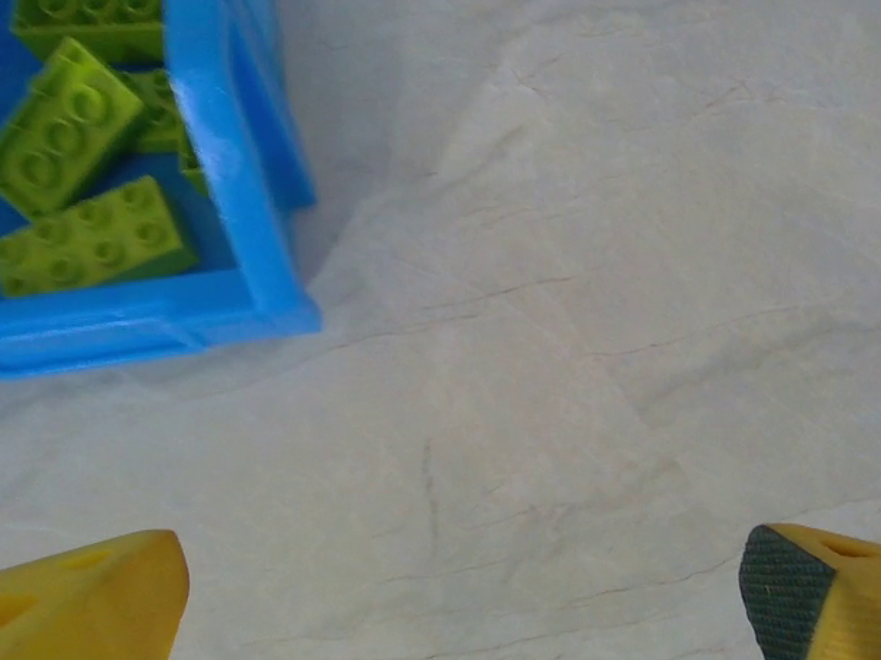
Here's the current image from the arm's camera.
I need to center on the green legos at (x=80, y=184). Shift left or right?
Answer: left
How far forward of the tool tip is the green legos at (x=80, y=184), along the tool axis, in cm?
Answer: ~15.2 cm
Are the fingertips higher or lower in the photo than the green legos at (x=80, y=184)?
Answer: lower
